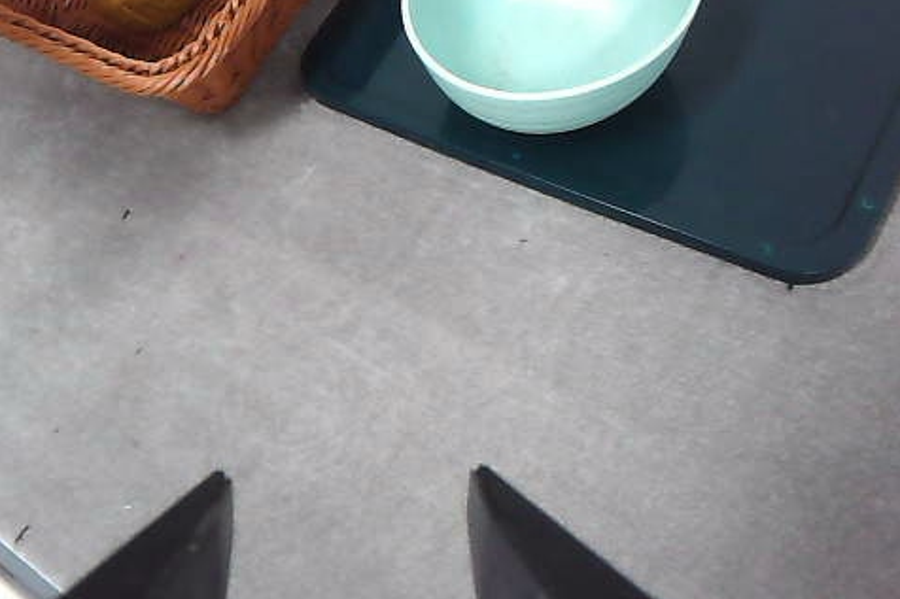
From the hand's current position, the flat black tray @ x=795, y=108 is to the right.
For the fingertips to be even with the flat black tray @ x=795, y=108, the arm must advance 25.6 centimetres.
